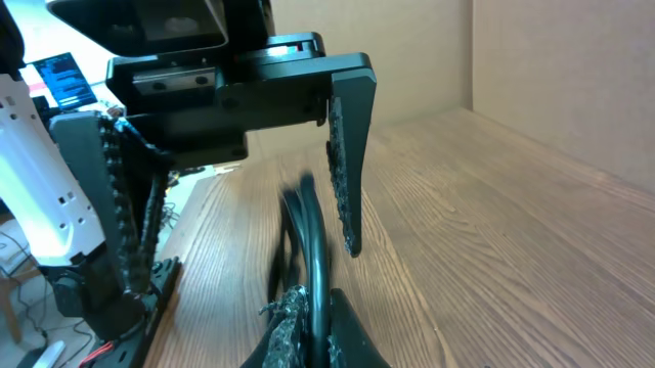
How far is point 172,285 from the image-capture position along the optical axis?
54.1 cm

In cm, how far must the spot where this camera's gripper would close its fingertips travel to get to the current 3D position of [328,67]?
9.9

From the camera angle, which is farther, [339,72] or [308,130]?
[308,130]

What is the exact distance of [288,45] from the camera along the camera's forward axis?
154mm

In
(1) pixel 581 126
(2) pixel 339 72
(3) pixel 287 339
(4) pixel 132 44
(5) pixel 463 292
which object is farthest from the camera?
(1) pixel 581 126

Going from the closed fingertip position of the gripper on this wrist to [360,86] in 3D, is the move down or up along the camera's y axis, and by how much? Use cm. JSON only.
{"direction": "up", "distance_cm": 7.6}

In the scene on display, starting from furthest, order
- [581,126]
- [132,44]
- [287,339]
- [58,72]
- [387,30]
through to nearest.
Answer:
[58,72] > [387,30] > [581,126] > [132,44] > [287,339]

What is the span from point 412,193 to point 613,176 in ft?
1.044

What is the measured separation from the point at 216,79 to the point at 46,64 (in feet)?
9.149

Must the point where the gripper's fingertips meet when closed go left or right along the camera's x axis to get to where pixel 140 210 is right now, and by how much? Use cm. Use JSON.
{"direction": "left", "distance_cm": 9.0}

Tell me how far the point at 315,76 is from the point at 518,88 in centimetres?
73.6

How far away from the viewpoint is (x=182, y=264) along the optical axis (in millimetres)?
599

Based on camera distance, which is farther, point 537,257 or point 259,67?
point 537,257

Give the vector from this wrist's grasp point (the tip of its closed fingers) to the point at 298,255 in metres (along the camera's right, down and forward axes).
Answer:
(-0.043, 0.084, 0.449)

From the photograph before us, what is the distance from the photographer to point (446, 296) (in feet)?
1.336

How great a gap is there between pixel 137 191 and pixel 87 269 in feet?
0.966

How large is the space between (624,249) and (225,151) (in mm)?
491

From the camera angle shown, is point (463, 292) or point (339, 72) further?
point (463, 292)

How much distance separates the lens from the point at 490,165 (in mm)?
654

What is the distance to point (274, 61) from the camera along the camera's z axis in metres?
0.148

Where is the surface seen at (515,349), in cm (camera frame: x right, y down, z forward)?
(19.3, 17.0, 33.4)

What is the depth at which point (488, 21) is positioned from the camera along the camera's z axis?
0.778m

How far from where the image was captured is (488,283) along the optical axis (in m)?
0.411

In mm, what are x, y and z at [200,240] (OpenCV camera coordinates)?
(-247, 116, 657)

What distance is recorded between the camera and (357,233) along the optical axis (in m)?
0.145

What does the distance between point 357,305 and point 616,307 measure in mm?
279

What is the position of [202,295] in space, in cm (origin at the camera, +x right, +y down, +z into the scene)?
(-19.0, 17.6, 51.1)
